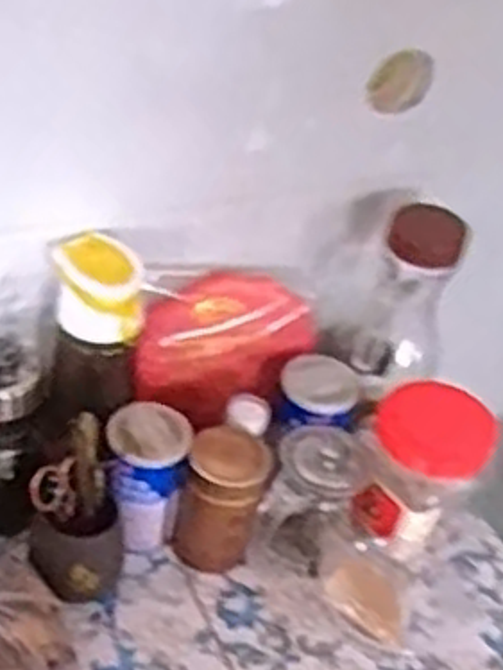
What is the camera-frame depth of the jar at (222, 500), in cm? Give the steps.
Edges: (240, 430), (196, 572)
Physical span across the view ≈ 12.7 cm
Span in pixels = √((240 − 196)² + (572 − 430)²) = 149 px
Focal length ≈ 1100 px
Depth = focal length × physical span / span in pixels = 1100 × 12.7 / 149 = 93.8 cm
